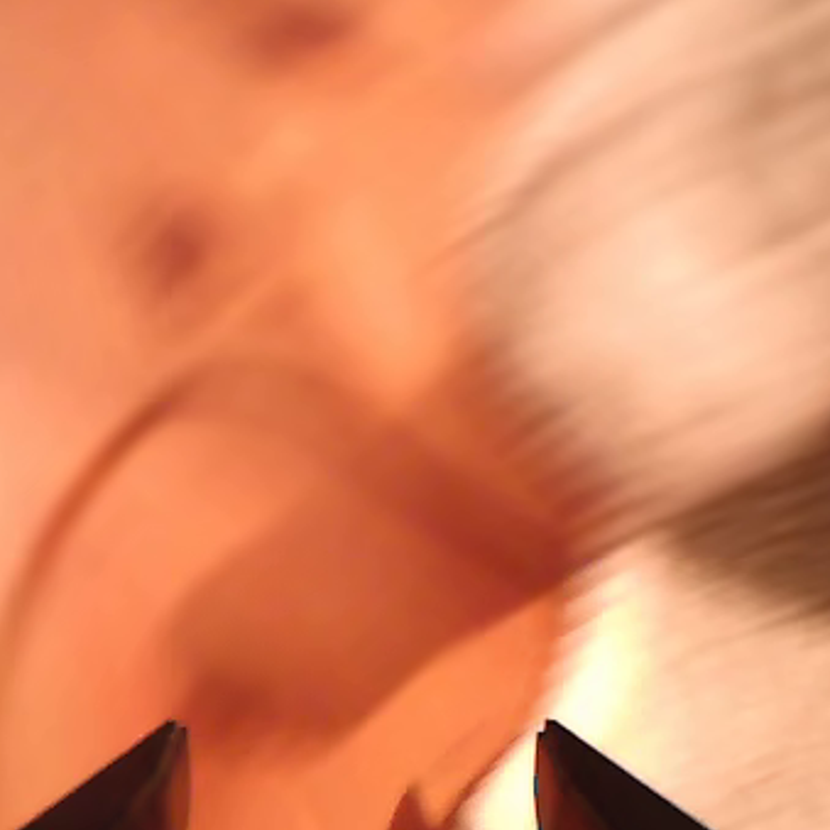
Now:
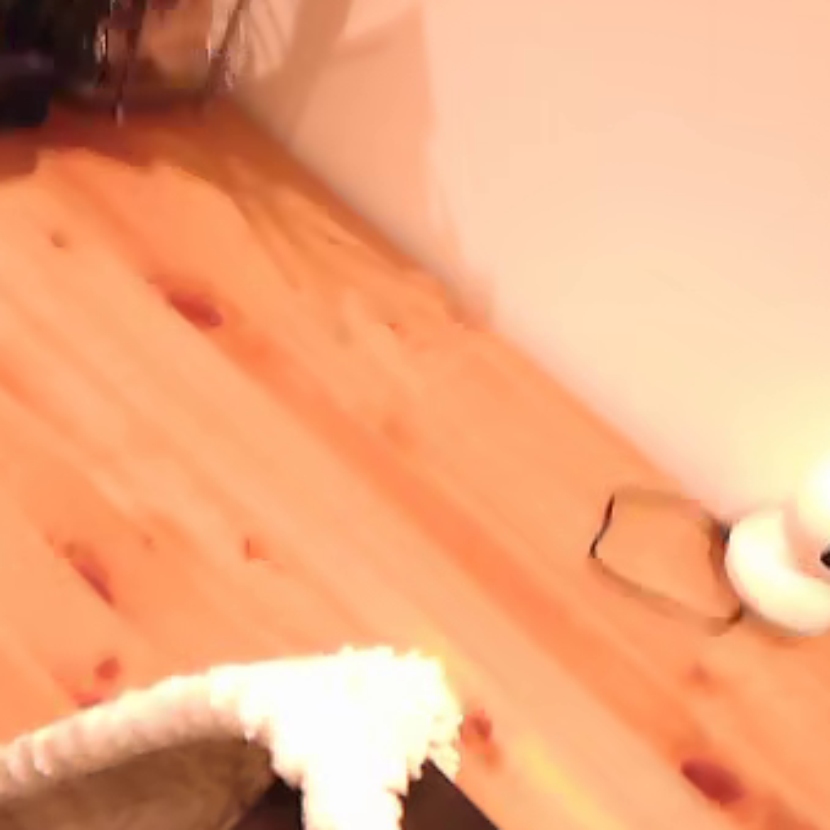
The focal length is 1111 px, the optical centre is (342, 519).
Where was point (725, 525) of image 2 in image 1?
out of view
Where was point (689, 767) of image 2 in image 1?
out of view
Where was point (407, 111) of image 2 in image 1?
out of view
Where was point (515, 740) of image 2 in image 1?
out of view
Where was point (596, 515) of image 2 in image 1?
out of view
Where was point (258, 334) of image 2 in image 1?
out of view
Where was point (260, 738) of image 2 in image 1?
moved
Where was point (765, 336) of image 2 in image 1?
out of view
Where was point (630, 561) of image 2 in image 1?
out of view
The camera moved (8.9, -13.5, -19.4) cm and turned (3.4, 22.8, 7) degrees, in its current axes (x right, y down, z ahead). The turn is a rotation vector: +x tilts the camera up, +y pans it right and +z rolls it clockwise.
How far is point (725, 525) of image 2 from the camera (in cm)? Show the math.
Match in image 1: out of view, so can't triangulate
Depth ≈ 78.7 cm
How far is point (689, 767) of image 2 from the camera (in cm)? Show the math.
Match in image 1: out of view, so can't triangulate
Depth ≈ 61.4 cm
